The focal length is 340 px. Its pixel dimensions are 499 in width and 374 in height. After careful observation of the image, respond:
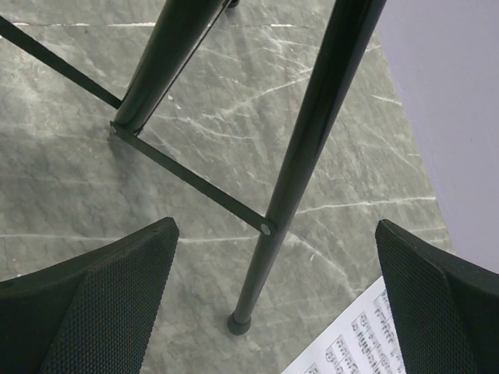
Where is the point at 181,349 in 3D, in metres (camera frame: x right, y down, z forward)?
(-0.052, 0.126, 0.269)

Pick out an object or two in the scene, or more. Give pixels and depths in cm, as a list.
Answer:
- tripod leg (300, 157): 13.1 cm

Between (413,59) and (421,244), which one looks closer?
(421,244)

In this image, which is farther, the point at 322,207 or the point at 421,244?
the point at 322,207

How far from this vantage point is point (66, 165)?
0.259 m

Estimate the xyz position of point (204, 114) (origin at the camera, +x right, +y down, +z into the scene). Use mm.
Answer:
(-41, -68, 322)

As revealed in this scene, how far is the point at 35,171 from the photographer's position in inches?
9.81

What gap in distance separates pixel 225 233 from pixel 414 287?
0.219m

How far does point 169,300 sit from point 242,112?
186 mm

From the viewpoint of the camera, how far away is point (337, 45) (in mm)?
99

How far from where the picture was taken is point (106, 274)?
0.324 feet

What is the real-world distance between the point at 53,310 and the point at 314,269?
295 mm

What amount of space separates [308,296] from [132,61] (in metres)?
0.272

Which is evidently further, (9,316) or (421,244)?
(421,244)

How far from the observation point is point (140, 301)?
0.392ft

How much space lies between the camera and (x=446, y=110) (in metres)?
0.440

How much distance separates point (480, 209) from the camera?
0.436 metres

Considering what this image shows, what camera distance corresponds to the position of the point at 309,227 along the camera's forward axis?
35.4 cm
